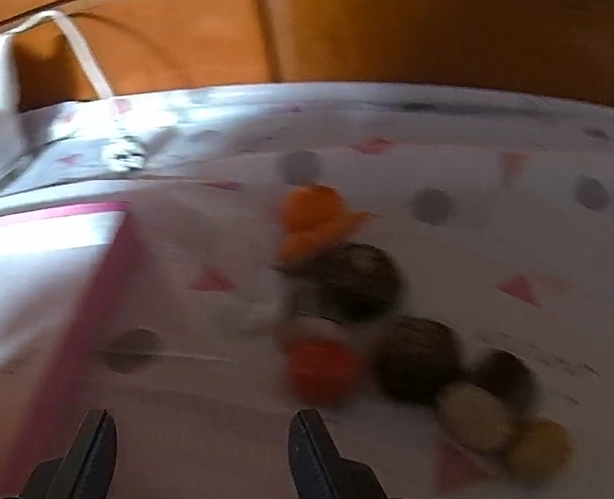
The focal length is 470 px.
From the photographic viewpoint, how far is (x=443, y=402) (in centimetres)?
18.2

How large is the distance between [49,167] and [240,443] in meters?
0.366

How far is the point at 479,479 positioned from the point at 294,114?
35.4cm

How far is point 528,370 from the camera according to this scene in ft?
0.560

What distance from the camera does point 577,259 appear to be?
269 mm

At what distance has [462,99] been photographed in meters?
0.430

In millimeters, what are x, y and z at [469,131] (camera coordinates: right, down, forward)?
(147, -105, 390)

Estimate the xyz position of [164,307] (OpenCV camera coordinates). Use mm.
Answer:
(-76, 31, 243)

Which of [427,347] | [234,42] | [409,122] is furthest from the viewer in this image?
[234,42]

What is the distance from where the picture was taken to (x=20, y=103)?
0.481 meters

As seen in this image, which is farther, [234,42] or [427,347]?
[234,42]

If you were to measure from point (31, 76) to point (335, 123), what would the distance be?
0.363 metres

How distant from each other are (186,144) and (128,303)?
0.687ft

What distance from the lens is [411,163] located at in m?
0.327

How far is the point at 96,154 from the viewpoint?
42.2 centimetres

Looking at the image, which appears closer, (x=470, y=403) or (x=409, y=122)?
(x=470, y=403)

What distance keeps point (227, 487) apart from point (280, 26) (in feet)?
1.358

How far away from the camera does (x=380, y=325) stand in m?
0.233

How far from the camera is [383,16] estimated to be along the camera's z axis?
0.413 metres

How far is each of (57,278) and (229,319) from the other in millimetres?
122

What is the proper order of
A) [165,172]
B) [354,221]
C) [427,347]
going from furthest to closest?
1. [165,172]
2. [354,221]
3. [427,347]

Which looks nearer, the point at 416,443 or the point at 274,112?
the point at 416,443

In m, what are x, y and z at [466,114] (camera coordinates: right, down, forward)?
(0.158, -0.130, 0.423)
